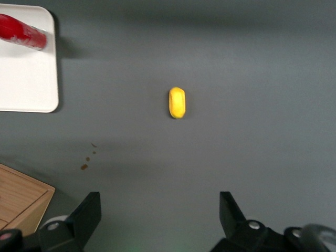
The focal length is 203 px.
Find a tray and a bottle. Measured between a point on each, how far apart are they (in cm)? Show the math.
Tray: at (29, 84), depth ~ 54.0 cm
Bottle: at (21, 31), depth ~ 42.8 cm
Gap across the image ~ 10.8 cm
Depth gap = 54.0 - 42.8 = 11.2 cm
Total distance = sqrt(gap across the image**2 + depth gap**2) = sqrt(10.8**2 + 11.2**2) = 15.6 cm
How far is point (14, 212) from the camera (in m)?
0.468
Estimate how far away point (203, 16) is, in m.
0.531
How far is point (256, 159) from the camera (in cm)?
61.5
